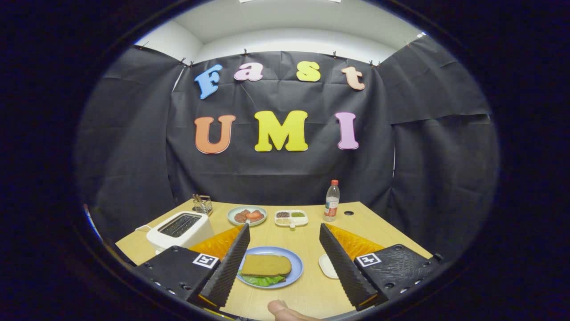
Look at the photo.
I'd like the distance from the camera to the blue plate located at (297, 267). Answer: About 301 mm.
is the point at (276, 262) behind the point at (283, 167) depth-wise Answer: No.
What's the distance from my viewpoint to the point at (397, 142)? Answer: About 878 mm.
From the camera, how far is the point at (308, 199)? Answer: About 979 mm.
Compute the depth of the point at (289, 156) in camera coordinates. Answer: About 967 mm.
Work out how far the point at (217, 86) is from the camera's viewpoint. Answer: About 866 mm.
